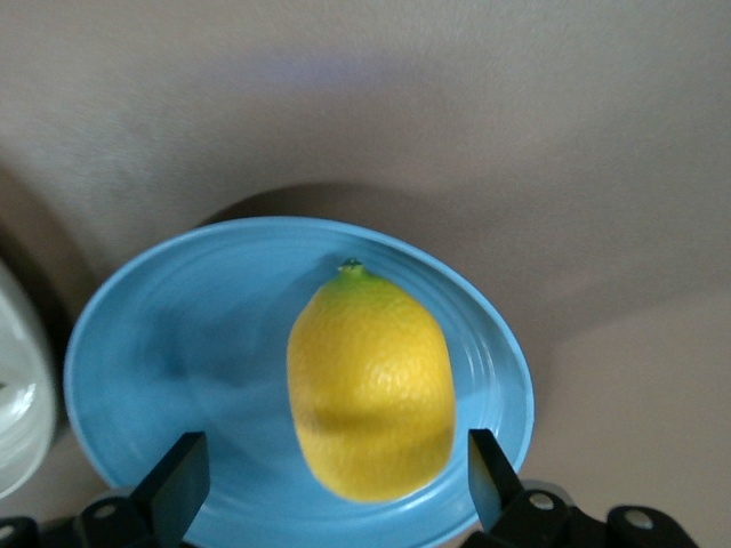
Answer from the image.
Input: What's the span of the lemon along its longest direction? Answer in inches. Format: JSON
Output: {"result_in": 3.4}
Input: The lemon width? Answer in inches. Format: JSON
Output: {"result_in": 2.3}
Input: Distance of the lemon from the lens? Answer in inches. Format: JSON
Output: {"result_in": 5.6}
